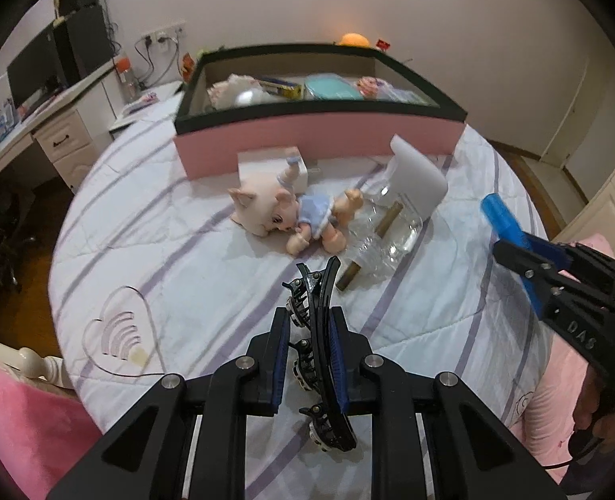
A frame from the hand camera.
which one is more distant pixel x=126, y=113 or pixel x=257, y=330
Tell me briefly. That would be pixel x=126, y=113.
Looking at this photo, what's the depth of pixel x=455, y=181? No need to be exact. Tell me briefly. Its depth is about 21 centimeters.
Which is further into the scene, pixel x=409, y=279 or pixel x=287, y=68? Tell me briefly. Pixel x=287, y=68.
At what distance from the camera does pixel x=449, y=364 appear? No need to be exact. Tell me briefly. That's 12 centimeters.
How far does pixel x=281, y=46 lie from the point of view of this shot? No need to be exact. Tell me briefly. It's 28 centimeters away.
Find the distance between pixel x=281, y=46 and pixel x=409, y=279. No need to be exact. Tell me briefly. About 36 centimeters, straight-line.
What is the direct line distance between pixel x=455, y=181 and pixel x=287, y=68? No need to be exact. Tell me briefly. Somewhere around 29 centimeters.
